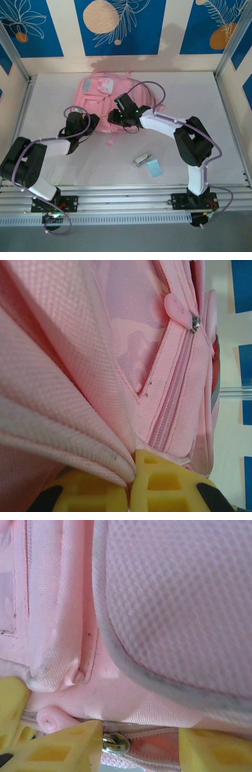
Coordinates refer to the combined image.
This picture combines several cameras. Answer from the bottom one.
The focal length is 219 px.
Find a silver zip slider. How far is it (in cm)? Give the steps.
Position in the image: (115, 744)
Opposite edges: (103, 744), (130, 744)
Apparent size = 130 - 103 = 27 px
Real size ≈ 1.1 cm
Depth = focal length · real size / apparent size = 219 · 1.1 / 27 = 8.9 cm
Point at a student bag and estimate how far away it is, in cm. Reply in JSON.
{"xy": [200, 603], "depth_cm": 6.4}
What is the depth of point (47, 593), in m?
0.09
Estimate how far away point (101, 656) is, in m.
0.09
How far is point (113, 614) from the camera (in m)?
0.07
